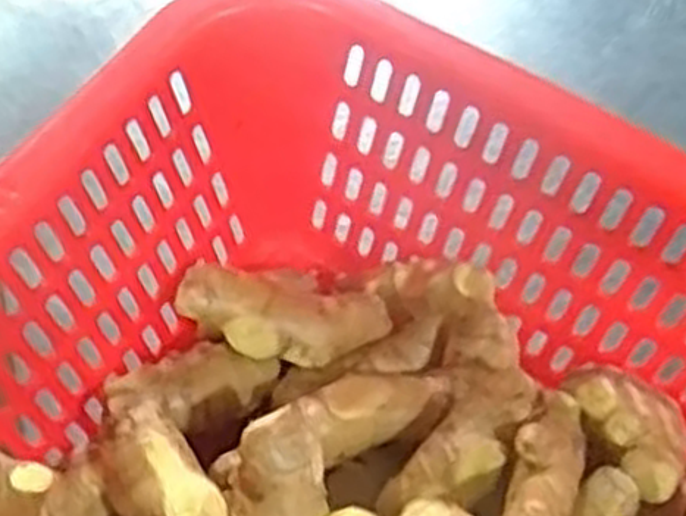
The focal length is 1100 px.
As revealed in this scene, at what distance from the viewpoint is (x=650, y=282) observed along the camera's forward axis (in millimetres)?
387

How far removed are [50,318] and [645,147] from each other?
0.679 feet

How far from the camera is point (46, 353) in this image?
384 millimetres

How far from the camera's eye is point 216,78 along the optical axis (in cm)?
39.2

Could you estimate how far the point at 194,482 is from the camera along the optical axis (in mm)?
382

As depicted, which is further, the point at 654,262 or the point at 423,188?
the point at 423,188

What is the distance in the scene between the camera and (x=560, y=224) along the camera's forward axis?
393 millimetres

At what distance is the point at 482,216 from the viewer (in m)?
0.415

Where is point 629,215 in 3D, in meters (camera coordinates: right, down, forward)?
(0.096, -0.014, 0.373)

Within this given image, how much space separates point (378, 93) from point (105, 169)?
0.102 metres

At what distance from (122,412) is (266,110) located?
12.2 cm

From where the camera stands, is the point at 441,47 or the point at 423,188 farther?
the point at 423,188

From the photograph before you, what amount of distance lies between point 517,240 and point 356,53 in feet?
0.299

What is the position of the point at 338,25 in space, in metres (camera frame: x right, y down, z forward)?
(-0.002, -0.081, 0.385)

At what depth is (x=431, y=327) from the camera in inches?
17.49

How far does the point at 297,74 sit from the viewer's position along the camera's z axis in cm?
39.9

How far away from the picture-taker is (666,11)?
56.3cm

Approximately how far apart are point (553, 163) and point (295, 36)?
100mm

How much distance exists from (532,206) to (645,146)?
0.050 m

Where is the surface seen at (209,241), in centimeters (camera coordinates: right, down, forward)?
(-5.5, -0.7, 45.0)
